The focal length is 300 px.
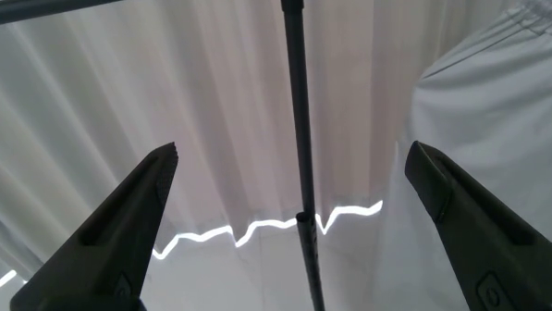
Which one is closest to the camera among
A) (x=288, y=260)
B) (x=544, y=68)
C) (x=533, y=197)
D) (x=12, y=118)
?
(x=544, y=68)

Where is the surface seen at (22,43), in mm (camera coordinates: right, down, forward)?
(-703, -312, 809)

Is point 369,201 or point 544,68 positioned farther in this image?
point 369,201

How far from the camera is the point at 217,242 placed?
1.305 meters

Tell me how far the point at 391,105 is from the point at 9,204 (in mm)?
1443

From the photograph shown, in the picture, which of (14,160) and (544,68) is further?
(14,160)

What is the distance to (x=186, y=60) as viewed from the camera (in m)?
0.923

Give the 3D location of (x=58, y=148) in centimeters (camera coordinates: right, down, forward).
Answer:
(-73.6, -2.4, 98.8)

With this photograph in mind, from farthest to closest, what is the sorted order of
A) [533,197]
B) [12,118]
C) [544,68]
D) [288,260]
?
[288,260]
[12,118]
[533,197]
[544,68]

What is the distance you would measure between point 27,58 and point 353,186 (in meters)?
1.226

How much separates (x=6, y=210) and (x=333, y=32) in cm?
131.0

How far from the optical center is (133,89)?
941 mm

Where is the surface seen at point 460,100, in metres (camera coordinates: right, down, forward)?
(0.276, -0.083, 0.459)

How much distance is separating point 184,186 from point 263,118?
425mm

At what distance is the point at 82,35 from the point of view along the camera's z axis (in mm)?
838

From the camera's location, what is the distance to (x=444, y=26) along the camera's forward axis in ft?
3.185

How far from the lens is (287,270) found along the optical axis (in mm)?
1180

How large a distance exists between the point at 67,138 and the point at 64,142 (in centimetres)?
1.8

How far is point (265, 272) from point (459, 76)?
0.983 meters

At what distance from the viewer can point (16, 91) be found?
866mm

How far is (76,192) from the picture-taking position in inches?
43.37

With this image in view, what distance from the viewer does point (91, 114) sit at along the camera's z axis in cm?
95.6

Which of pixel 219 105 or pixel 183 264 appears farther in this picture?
pixel 183 264
